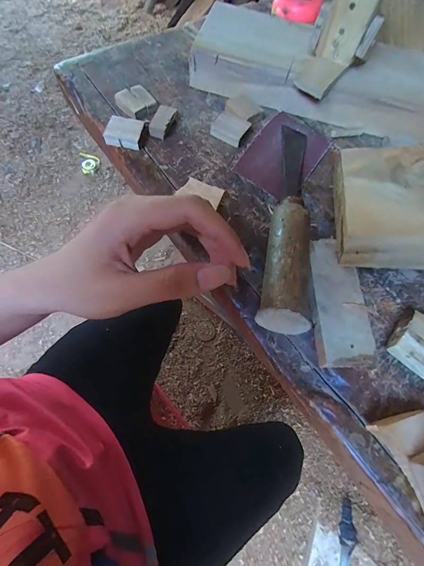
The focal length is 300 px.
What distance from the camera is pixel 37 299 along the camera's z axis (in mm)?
210

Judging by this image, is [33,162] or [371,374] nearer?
[371,374]

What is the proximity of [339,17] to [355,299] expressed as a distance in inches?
10.23

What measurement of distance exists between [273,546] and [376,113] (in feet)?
3.741

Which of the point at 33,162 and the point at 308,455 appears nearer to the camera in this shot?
the point at 308,455

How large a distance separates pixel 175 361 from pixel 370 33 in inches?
39.54

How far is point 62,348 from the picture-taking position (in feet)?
1.807

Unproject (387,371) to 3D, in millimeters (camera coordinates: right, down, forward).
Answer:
(131, 66, 223)

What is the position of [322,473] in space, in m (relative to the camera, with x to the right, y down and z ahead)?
(0.358, 0.616, 0.971)

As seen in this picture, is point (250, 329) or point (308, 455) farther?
point (308, 455)

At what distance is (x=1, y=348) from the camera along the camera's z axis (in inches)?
42.56

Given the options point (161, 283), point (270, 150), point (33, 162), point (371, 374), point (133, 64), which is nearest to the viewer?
point (161, 283)

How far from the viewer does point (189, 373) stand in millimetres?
1079

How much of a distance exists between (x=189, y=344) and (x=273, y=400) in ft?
1.176

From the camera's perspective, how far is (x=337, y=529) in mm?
897

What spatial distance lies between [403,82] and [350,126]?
0.222 ft

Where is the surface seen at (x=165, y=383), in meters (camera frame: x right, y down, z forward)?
(-0.165, 0.354, 1.055)

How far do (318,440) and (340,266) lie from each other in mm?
952

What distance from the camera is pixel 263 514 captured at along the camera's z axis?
1.671 ft

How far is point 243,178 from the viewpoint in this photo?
0.288 metres

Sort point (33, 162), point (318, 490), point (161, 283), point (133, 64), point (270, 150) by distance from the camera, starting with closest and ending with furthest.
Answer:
point (161, 283), point (270, 150), point (133, 64), point (318, 490), point (33, 162)

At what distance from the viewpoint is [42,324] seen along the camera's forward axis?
1109 mm

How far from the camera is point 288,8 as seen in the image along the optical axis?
0.389m
